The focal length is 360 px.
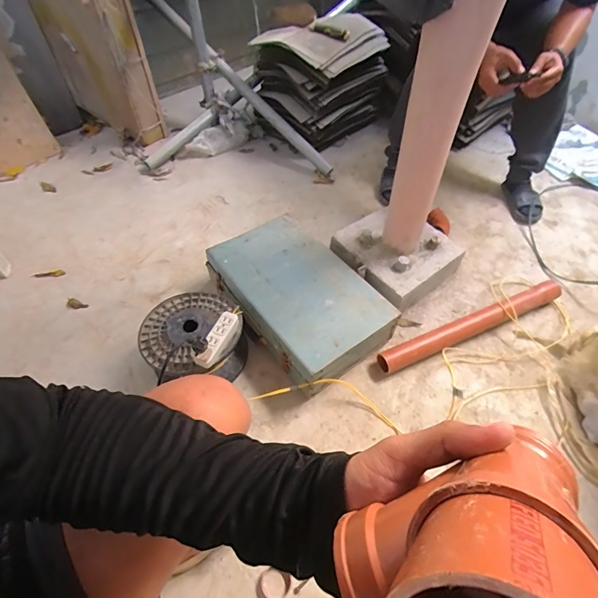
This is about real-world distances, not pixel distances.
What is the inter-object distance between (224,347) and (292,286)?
0.26 meters

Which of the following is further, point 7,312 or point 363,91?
point 363,91

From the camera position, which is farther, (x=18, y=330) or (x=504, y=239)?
(x=504, y=239)

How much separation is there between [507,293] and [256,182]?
102.7 centimetres

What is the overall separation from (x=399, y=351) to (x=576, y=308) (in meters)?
0.62

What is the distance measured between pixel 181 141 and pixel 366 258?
952 millimetres

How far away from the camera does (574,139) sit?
1.66 meters

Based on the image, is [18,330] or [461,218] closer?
[18,330]

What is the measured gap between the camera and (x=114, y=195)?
4.467ft

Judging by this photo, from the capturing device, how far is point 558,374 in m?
0.94

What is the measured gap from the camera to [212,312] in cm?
89.7

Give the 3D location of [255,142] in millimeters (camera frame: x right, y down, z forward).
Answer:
(-192, -685, 1575)

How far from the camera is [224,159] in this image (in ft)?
5.08

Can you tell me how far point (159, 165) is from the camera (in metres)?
1.46

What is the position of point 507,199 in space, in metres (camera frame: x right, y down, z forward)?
(0.833, -0.400, 1.439)

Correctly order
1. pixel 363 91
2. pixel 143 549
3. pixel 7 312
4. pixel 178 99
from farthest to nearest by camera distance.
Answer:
pixel 178 99
pixel 363 91
pixel 7 312
pixel 143 549

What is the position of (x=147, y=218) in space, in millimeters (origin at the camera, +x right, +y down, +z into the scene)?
(-536, -286, 1272)

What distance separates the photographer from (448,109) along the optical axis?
0.74m

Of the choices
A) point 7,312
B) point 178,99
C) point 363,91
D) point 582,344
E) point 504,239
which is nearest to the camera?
point 582,344

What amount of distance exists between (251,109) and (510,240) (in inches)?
45.52

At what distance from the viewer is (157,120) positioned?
151.0cm

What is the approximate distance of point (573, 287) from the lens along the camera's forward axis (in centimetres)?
114.9

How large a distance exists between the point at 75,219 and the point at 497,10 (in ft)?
4.41
